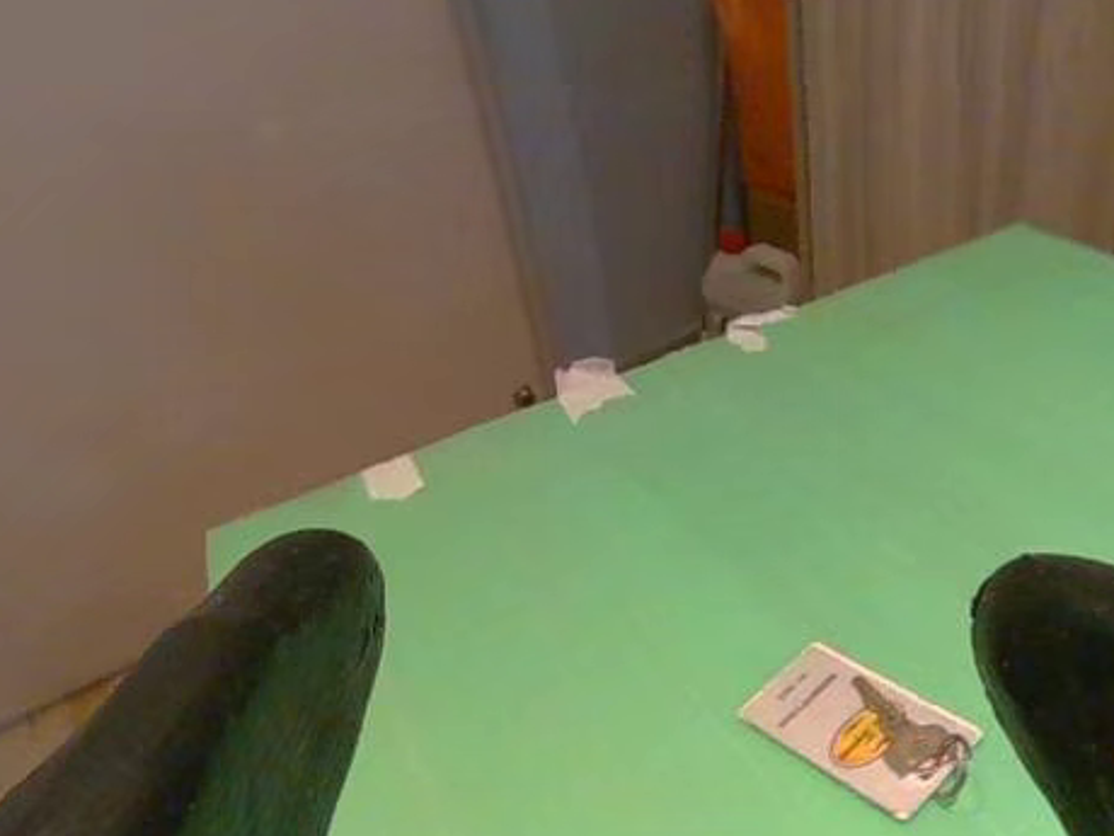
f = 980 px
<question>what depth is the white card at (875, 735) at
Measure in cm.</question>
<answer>Estimated at 36.8 centimetres.</answer>
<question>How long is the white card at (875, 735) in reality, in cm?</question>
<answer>Estimated 7.7 centimetres.</answer>
